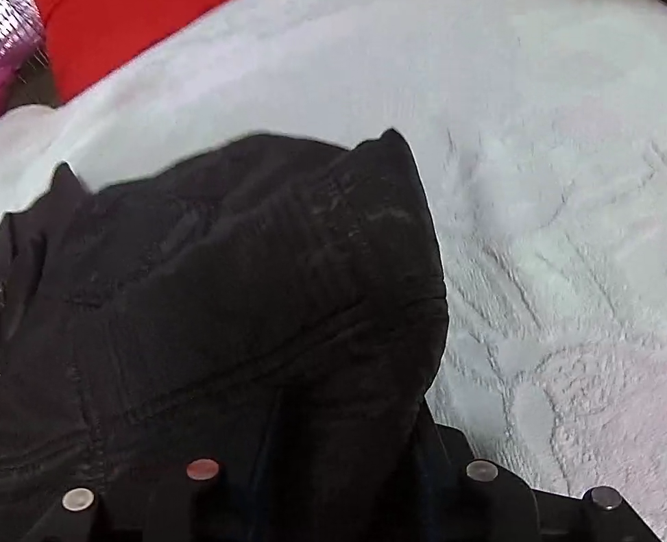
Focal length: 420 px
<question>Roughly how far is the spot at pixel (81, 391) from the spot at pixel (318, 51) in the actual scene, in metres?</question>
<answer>0.263</answer>
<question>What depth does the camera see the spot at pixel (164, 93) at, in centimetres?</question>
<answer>33.3</answer>
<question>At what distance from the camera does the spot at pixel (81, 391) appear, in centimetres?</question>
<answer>16.5</answer>
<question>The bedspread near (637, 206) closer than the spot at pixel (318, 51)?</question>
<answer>Yep.</answer>
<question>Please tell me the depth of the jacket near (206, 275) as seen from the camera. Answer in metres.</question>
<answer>0.158</answer>
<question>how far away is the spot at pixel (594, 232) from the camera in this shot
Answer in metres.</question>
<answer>0.142</answer>
